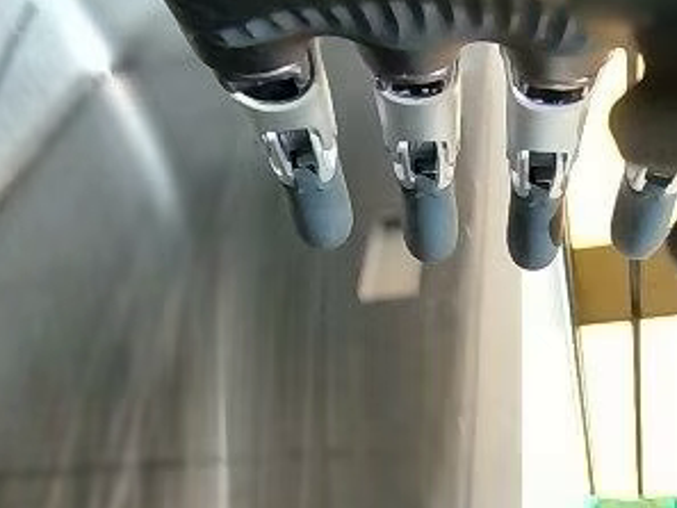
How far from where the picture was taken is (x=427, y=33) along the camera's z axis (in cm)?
8.9

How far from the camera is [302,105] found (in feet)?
0.43

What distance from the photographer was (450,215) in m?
0.17

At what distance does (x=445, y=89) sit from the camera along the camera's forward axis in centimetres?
14.6

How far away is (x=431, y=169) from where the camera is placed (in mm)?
160

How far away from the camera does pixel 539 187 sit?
16.0 cm
